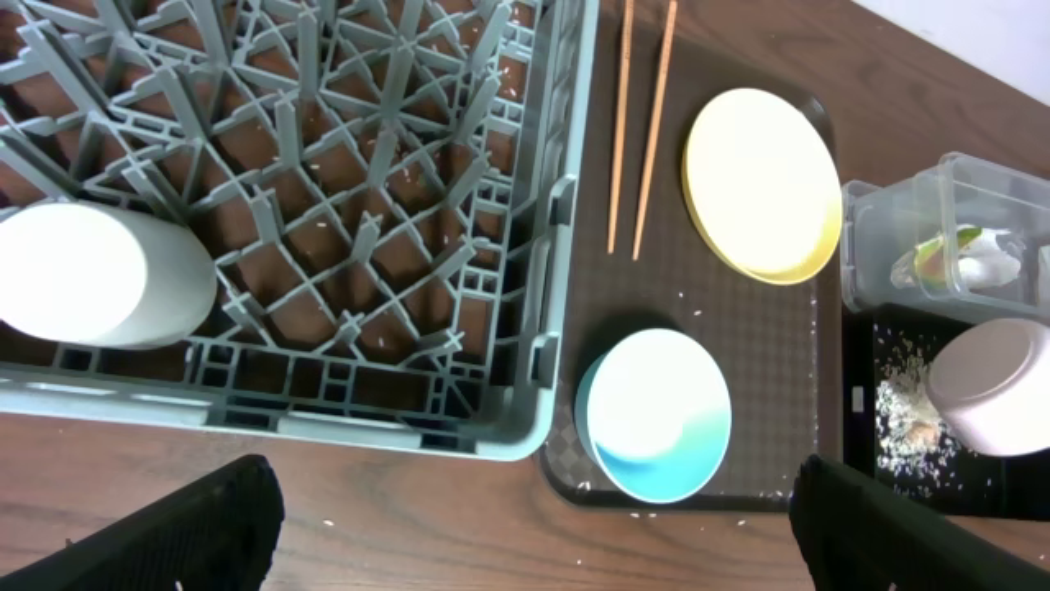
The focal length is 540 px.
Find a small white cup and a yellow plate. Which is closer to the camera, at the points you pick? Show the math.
Small white cup: pixel (107, 271), depth: about 22.3 cm
Yellow plate: pixel (760, 174), depth: about 50.0 cm
Compare the depths: 22.3 < 50.0
Answer: small white cup
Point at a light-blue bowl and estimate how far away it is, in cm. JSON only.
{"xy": [661, 478], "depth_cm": 39.0}
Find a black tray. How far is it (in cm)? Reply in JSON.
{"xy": [766, 327], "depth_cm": 48.1}
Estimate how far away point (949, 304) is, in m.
0.483
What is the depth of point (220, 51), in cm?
31.9
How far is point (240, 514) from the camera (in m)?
0.088
